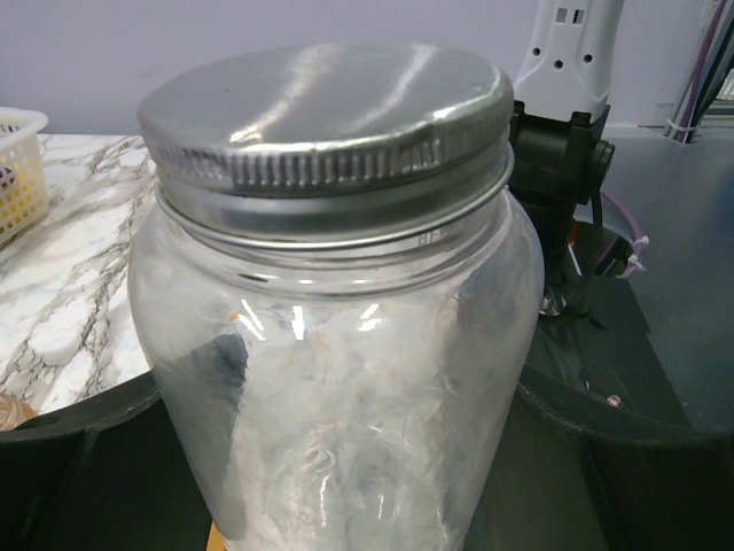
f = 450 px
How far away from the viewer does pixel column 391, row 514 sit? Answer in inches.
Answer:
2.8 in.
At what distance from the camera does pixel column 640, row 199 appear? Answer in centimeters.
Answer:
51.1 cm.
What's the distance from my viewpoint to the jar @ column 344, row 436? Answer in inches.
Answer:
2.3 in.
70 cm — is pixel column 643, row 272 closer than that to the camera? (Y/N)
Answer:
Y.
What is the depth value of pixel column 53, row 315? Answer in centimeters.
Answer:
39.8 cm.
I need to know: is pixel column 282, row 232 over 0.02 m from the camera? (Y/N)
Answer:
Y.
